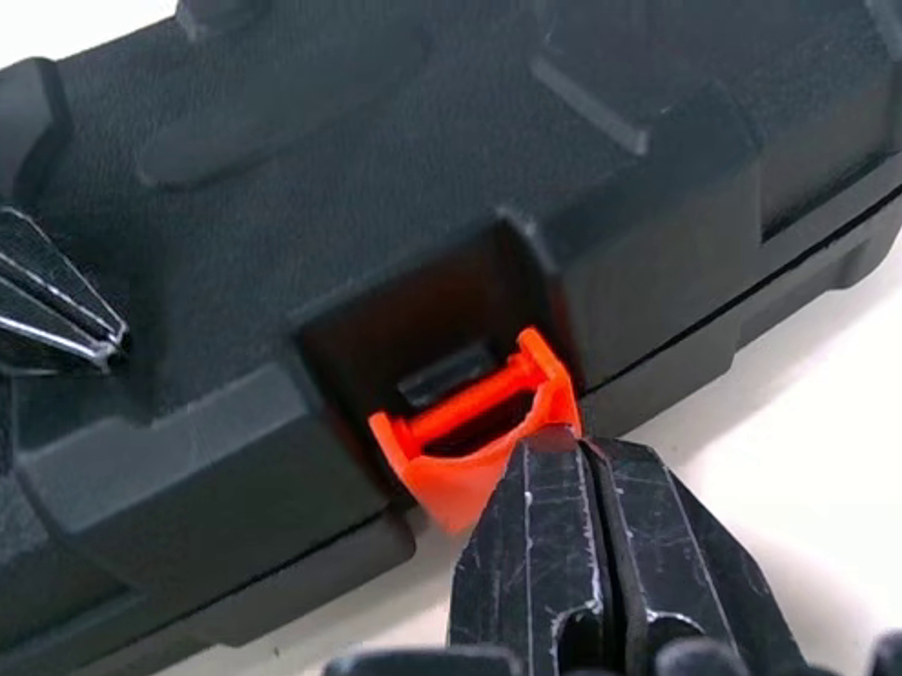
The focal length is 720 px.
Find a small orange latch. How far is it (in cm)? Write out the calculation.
Position in the image: (454, 487)
Edge pixels: (403, 480), (570, 387)
Size in pixels = √((570 − 403)² + (480 − 387)²) = 191 px
True size ≈ 2.7 cm
Depth = focal length × true size ÷ size in pixels = 720 × 2.7 ÷ 191 = 10.2 cm
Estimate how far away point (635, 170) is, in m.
0.098
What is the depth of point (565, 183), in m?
0.098
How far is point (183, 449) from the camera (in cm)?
8.9
